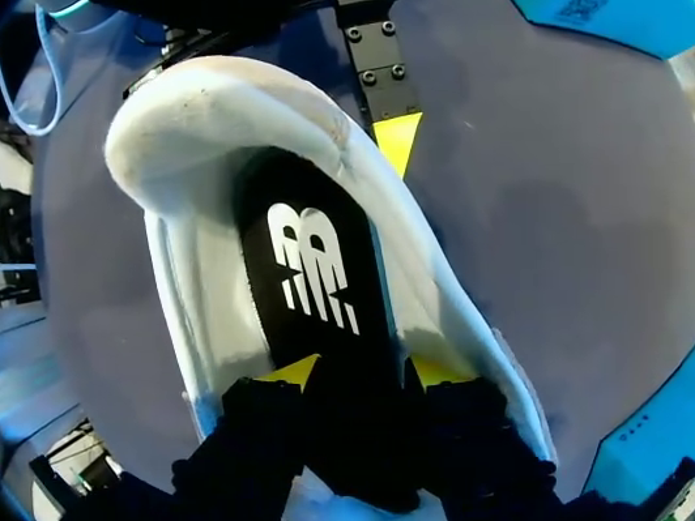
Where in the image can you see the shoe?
(192, 131)

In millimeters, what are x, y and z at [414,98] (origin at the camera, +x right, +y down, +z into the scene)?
(25, -63, 91)

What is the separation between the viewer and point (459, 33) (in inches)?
5.07

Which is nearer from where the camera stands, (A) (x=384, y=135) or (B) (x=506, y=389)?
(B) (x=506, y=389)

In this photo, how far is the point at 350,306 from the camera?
10.9 cm

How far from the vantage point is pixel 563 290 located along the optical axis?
14.0 centimetres

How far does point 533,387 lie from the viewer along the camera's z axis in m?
0.15

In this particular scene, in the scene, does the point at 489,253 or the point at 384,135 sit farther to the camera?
the point at 489,253

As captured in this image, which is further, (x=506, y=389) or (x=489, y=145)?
(x=489, y=145)

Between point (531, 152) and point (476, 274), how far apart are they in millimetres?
87

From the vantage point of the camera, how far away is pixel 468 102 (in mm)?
135

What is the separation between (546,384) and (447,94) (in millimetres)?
211

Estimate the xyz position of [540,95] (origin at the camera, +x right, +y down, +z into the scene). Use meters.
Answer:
(0.129, -0.113, 0.128)

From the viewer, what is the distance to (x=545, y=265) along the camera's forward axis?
0.461 ft

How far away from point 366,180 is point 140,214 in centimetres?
18.7

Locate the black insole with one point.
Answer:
(315,274)

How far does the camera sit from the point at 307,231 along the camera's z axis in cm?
10.8

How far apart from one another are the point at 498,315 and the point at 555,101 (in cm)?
15.7

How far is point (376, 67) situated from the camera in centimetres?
8.7
